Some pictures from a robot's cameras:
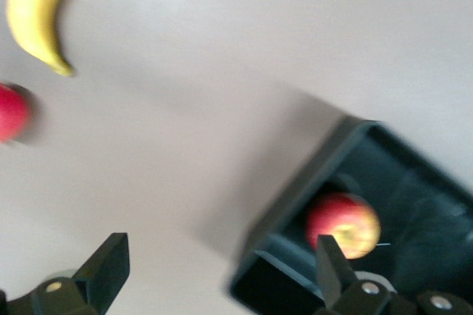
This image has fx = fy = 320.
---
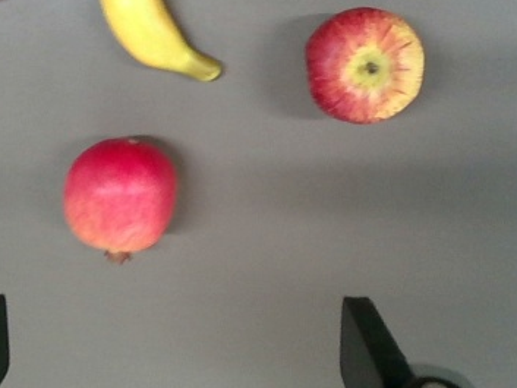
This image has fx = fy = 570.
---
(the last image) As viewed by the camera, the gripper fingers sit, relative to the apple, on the left.
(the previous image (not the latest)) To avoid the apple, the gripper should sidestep right.
